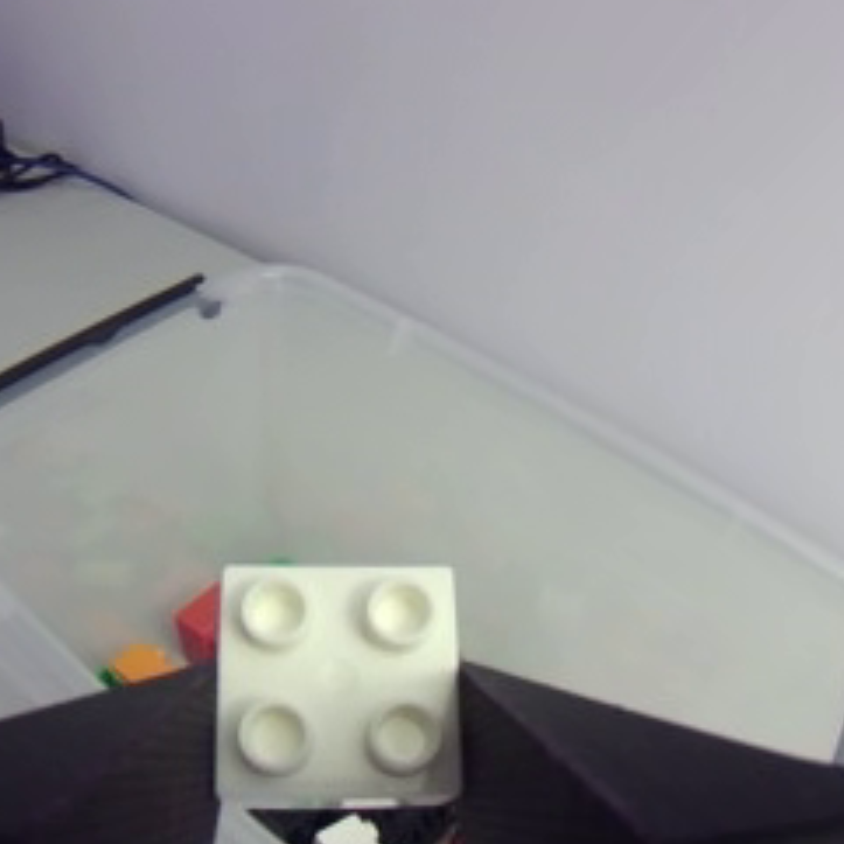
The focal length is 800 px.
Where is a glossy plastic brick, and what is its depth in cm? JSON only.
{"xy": [337, 635], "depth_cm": 9.7}
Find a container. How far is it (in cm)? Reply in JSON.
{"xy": [285, 425], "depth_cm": 35.1}
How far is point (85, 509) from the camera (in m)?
0.294
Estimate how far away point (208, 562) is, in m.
0.370
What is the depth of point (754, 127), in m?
0.380
